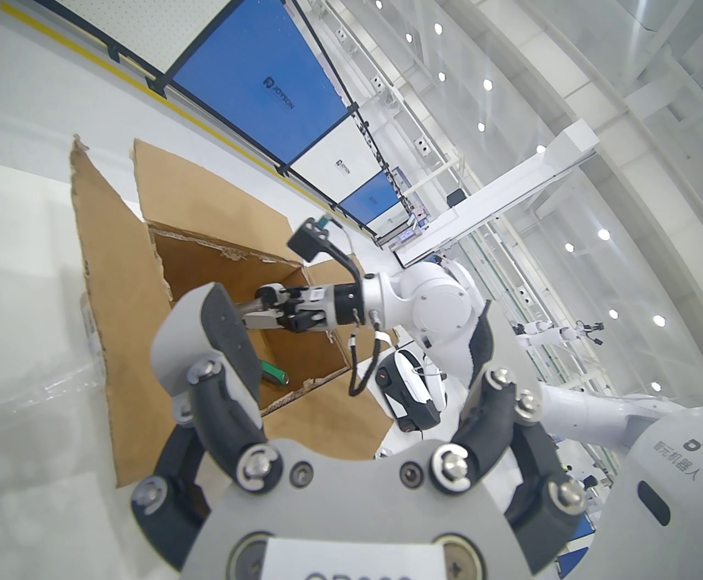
(1) Tell me which of the point at <137, 254> and the high white ceiling at <548, 56> sits nearer to the lens.
Solution: It's the point at <137, 254>.
(2) Tell me which of the point at <573, 290> and the point at <592, 544> sits nearer to the lens.
Solution: It's the point at <592, 544>.
(3) Tell me which of the point at <320, 165> and the point at <397, 37> sits nearer to the lens.
Solution: It's the point at <320, 165>.
(4) Tell me which of the point at <372, 43> and the point at <261, 22> sits nearer to the lens.
Solution: It's the point at <261, 22>.
(5) Quick check: how far is the high white ceiling at <548, 56> from the point at <592, 544>?
Solution: roughly 6.48 m
